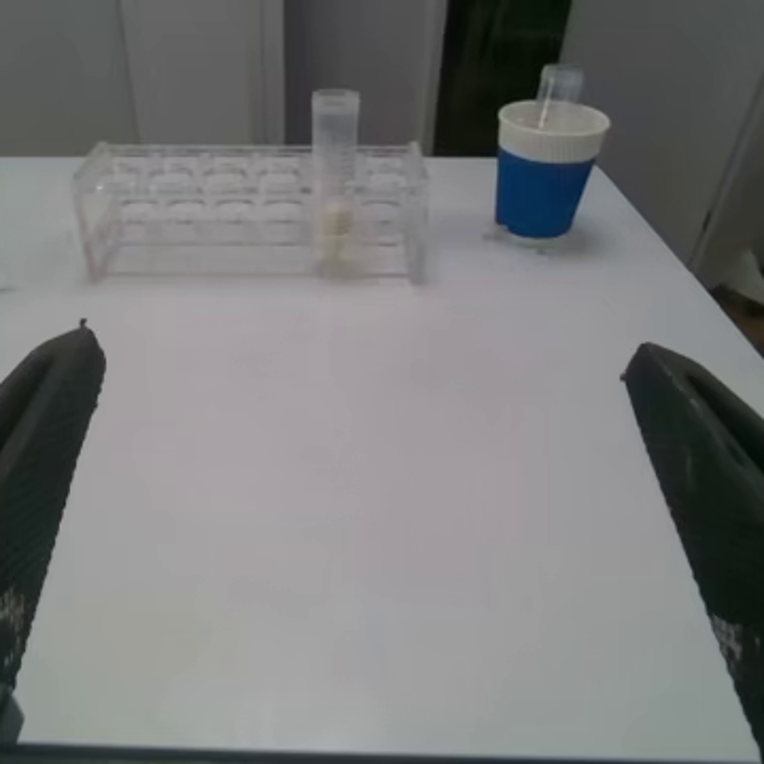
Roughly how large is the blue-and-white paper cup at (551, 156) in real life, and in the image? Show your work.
Physical span: about 9.8 cm
Opposite edges: (548, 239), (554, 103)
Span in the image = sqrt((554 - 548)^2 + (239 - 103)^2) = 136 px
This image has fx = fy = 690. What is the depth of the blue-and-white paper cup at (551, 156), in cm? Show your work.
Distance = focal length * physical span / span in the image = 690 * 9.8 / 136 = 49.7 cm
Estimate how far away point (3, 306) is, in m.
0.463
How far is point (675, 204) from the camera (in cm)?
154.2
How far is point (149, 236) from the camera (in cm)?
48.6
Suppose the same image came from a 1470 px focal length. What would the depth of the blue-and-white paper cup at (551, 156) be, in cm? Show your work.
Distance = focal length * physical span / span in the image = 1470 * 9.8 / 136 = 105.9 cm
